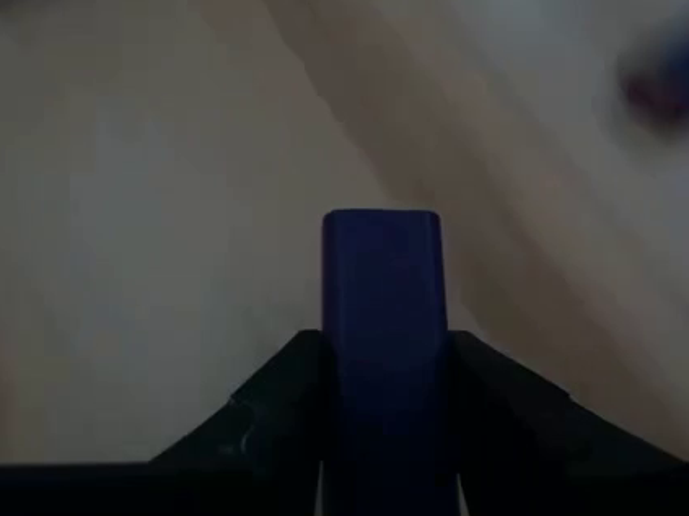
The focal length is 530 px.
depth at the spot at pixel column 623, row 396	13.8 cm
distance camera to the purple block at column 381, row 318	10.1 cm
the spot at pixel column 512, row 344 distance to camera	14.2 cm
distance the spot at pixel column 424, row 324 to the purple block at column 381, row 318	0.8 cm
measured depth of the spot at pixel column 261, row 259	14.9 cm
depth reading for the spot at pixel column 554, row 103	17.7 cm
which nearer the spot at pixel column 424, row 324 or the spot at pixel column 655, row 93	The spot at pixel column 424, row 324
